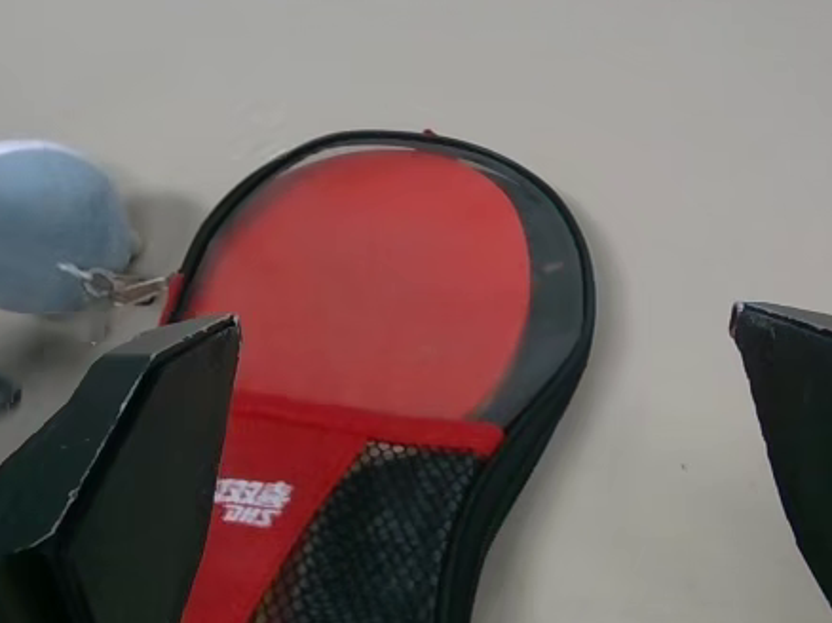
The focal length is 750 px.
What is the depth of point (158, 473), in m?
0.07
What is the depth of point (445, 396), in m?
0.26
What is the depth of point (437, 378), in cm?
26.9
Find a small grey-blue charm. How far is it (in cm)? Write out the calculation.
Location: (0, 223)
Edge pixels: (4, 141), (4, 310)
Apparent span = 310 − 141 = 169 px
Actual span ≈ 6.7 cm
Distance = focal length × actual span / apparent span = 750 × 6.7 / 169 = 29.7 cm
